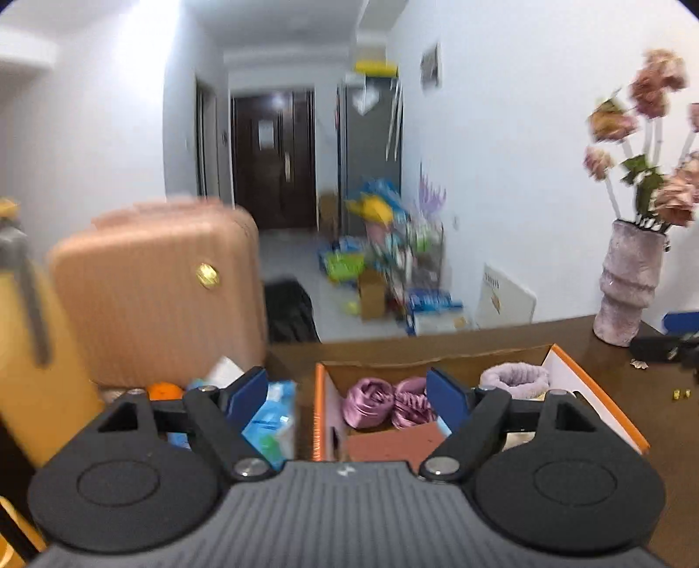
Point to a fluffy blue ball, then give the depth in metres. I can't spot any fluffy blue ball.
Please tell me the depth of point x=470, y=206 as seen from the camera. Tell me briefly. Roughly 1.57 m.
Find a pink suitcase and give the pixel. x=152, y=297
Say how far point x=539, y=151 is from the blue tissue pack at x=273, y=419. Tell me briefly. Approximately 1.20 m.
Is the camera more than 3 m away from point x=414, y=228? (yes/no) no
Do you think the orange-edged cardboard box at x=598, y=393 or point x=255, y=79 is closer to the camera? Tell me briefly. It looks like the orange-edged cardboard box at x=598, y=393 is nearer.
